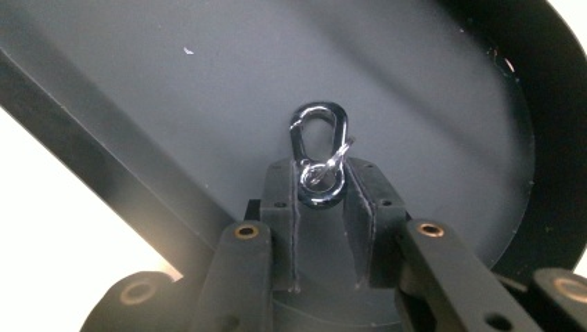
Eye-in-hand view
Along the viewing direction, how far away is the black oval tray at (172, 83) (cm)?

Approximately 13.0 centimeters

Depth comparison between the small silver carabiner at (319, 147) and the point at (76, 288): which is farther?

The point at (76, 288)

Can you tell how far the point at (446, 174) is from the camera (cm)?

Approximately 13.3 centimeters

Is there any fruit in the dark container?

No, there's no fruit.

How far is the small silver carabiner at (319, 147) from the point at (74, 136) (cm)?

Approximately 10.0 centimeters

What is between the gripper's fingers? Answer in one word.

Carabiner

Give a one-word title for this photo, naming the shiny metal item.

Carabiner

